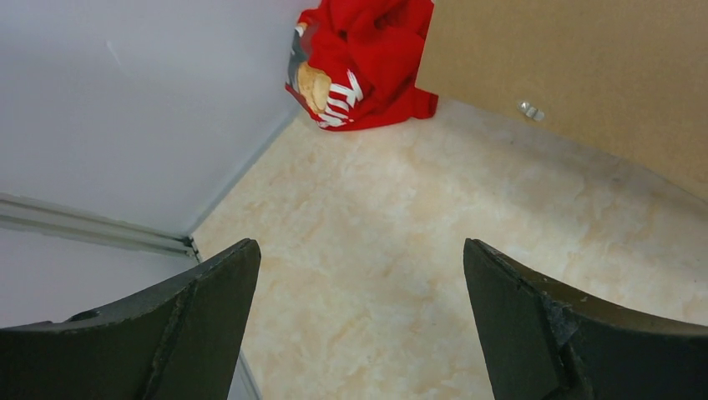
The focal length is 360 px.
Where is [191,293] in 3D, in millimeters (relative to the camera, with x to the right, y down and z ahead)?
(-43, 24, 91)

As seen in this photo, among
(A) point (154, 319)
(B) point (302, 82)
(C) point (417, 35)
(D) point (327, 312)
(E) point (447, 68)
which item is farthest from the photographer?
(B) point (302, 82)

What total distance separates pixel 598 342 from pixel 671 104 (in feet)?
0.766

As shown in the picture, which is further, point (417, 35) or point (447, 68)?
point (417, 35)

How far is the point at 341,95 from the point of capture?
476 mm

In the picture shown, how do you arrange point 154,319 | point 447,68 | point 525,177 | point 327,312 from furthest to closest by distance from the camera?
1. point 327,312
2. point 525,177
3. point 447,68
4. point 154,319

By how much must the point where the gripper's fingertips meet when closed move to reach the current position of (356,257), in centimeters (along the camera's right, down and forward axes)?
(-0.5, 5.5, 32.3)

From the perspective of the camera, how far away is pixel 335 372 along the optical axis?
439 mm

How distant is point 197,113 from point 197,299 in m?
0.519

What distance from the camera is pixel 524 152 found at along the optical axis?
40.4cm

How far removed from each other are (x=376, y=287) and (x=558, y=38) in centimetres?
31.8

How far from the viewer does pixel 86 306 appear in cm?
46.1

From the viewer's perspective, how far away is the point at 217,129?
57.7cm

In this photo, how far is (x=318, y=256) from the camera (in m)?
0.500

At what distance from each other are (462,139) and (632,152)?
214mm

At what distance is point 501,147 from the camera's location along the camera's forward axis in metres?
0.419

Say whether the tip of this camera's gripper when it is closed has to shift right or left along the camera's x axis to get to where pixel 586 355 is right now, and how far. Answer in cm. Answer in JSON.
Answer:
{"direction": "right", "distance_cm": 4.3}

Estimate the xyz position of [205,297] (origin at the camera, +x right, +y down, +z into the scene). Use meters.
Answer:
(-0.042, 0.027, 0.099)

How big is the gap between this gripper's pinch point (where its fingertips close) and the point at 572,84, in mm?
208

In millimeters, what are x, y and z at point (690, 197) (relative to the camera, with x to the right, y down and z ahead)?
(296, -2, 320)

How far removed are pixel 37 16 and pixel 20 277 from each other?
30.0 cm

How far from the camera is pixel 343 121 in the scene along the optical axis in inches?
20.19

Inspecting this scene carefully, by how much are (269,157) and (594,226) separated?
47.1 centimetres

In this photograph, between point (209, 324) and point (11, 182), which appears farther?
point (11, 182)

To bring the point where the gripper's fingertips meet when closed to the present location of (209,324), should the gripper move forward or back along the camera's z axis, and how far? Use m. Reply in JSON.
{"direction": "back", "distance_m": 0.048}

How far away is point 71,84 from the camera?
0.432 metres

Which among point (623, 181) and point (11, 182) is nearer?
point (623, 181)
